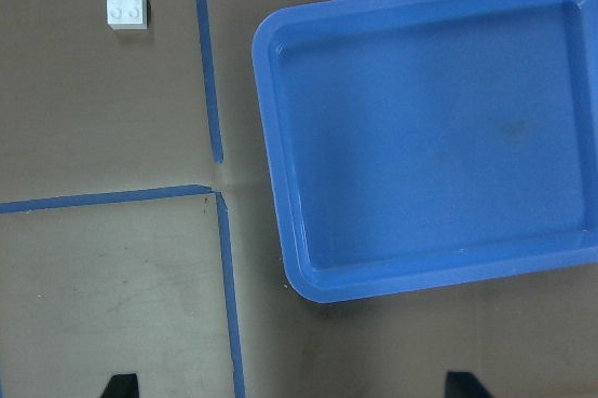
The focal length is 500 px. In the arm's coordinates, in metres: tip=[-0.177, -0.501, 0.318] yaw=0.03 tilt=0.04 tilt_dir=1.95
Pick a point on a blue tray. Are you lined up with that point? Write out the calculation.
Blue tray: at (429, 111)
Where the gripper would land: (273, 235)
Gap right in the picture ~ 0.150 m
Gap up in the picture ~ 0.117 m
Picture right, in the arm's axes = (cos(yaw), sin(yaw)) = (cos(0.03), sin(0.03)) = (1.000, 0.030)
Picture up, in the arm's axes = (-sin(yaw), cos(yaw)) = (-0.030, 1.000)
Move = gap right * picture right + gap up * picture up = 0.150 * (1.000, 0.030) + 0.117 * (-0.030, 1.000) = (0.146, 0.122) m
Goal = tip + move = (-0.177, -0.501) + (0.146, 0.122) = (-0.031, -0.379) m
Length of the move = sqrt(0.146**2 + 0.122**2) = 0.190 m
Lined up (within 0.02 m)? 0.190 >= 0.02, so no
